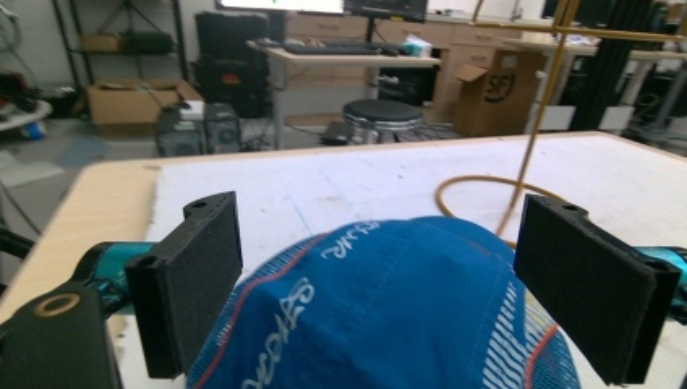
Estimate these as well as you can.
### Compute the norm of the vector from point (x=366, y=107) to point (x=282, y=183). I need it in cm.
~104.1 cm

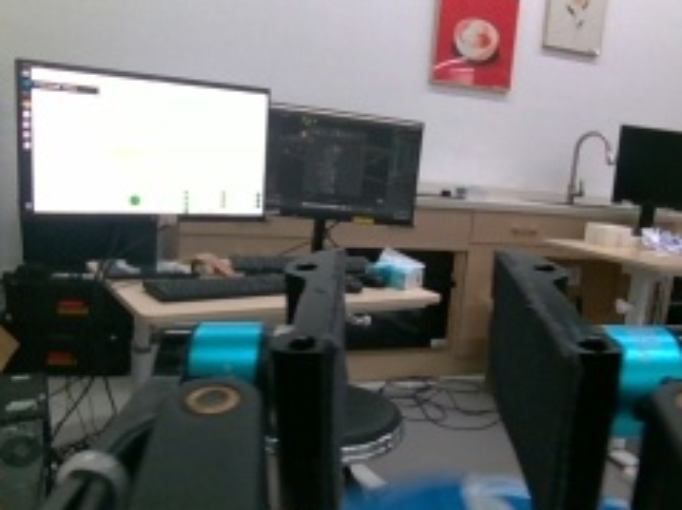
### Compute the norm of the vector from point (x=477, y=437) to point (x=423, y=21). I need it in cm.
~213.0 cm

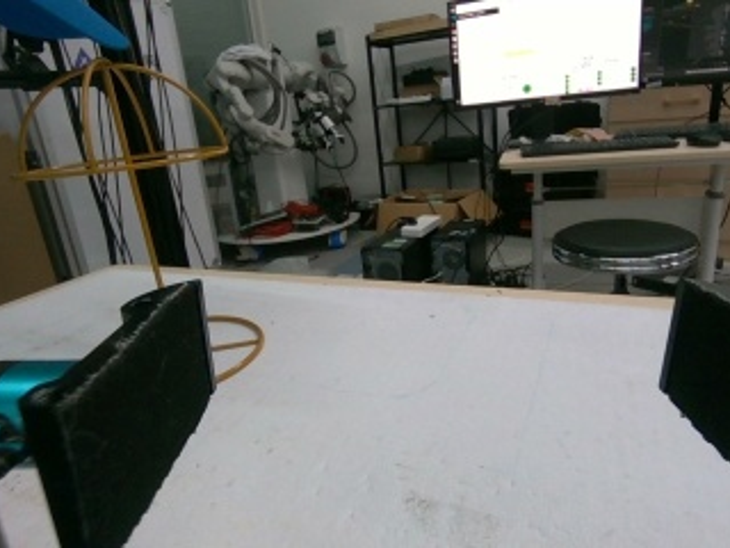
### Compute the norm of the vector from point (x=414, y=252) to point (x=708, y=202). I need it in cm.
~95.2 cm

